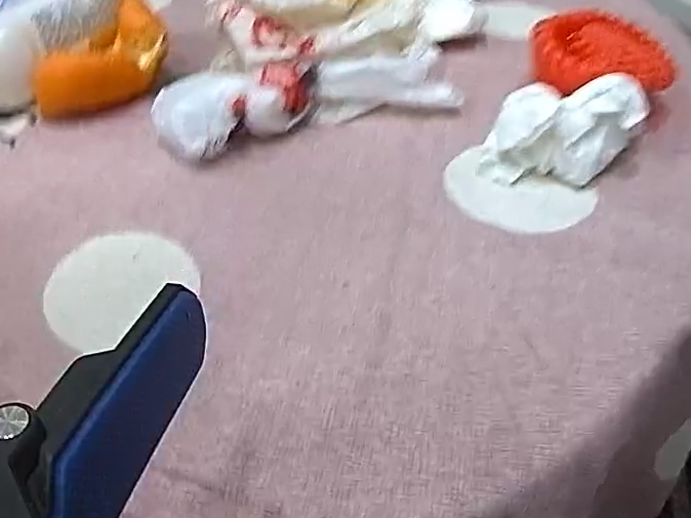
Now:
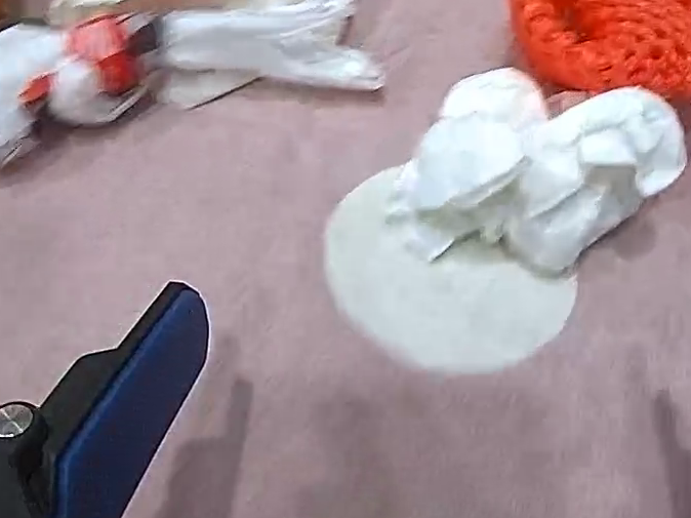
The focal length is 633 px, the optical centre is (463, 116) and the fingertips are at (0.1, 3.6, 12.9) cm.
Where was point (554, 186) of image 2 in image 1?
[577, 127]
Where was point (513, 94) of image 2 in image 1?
[544, 93]
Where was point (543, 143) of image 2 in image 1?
[568, 104]
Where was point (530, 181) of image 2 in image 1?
[563, 125]
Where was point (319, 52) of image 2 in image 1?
[422, 85]
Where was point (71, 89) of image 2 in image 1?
[263, 106]
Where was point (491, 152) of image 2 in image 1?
[540, 109]
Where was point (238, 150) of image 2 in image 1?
[377, 142]
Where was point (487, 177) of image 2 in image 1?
[539, 122]
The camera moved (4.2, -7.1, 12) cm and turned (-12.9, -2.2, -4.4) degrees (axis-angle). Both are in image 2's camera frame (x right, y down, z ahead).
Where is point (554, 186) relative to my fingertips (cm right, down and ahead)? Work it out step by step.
Match in image 1: (577, 127)
Lens distortion: small
Corrected for the turn = (577, 127) rotated by (12.9, 2.2, 4.4) degrees = (609, -8)
Shift in y = -8 - 186 = -194 px
Pixels from centre = -8 - 116 = -124 px
Depth = (focal length * move down - pixels from centre * move ahead) / shift = (633 * (-7.1) - (-124) * 12) / (-194) = (-4494.3 - (-1488)) / (-194) = -3006.3 / (-194) = 15.5 cm
Right of the camera = (x - centre x) * depth / focal length = (554 - 463) * 15.5 / 633 = 2.2 cm
Down from the camera = (y - centre y) * depth / focal length = (186 - 116) * 15.5 / 633 = 1.7 cm
Offset = (right, down, depth) - fingertips = (2.2, 1.7, 15.5) - (0.1, 3.6, 12.9) = (2.1, -1.9, 2.6) cm
Would closing now pinch that exact spot? no
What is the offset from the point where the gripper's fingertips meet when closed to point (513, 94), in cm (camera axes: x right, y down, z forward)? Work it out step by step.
Match in image 1: (544, 93)
Lens distortion: small
Corrected for the turn = (544, 93) rotated by (12.9, 2.2, 4.4) degrees = (579, -46)
Shift in y = -46 - 94 = -140 px
Pixels from centre = -46 - 116 = -162 px
Depth = (focal length * move down - pixels from centre * move ahead) / shift = (633 * (-7.1) - (-162) * 12) / (-140) = (-4494.3 - (-1944)) / (-140) = -2550.3 / (-140) = 18.2 cm
Right of the camera = (x - centre x) * depth / focal length = (513 - 463) * 18.2 / 633 = 1.4 cm
Down from the camera = (y - centre y) * depth / focal length = (94 - 116) * 18.2 / 633 = -0.6 cm
Offset = (right, down, depth) - fingertips = (1.4, -0.6, 18.2) - (0.1, 3.6, 12.9) = (1.3, -4.2, 5.3) cm
Would closing now pinch that exact spot? no
